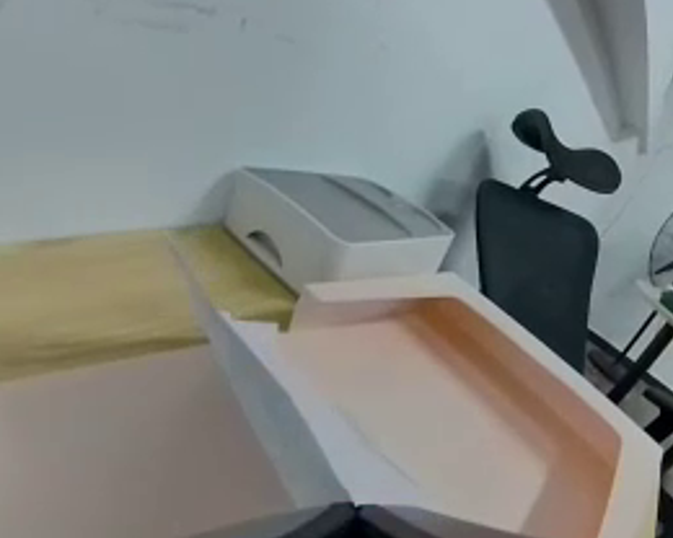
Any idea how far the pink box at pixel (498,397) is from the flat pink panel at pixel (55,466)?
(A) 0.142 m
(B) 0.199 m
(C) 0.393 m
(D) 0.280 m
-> C
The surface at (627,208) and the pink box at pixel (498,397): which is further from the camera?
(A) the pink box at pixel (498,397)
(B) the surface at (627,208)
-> B
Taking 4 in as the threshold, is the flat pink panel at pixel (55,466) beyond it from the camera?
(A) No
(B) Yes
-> B
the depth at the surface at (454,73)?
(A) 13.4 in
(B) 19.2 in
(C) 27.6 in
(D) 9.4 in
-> C
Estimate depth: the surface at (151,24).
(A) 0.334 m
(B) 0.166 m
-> A
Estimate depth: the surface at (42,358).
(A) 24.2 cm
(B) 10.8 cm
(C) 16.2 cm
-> A
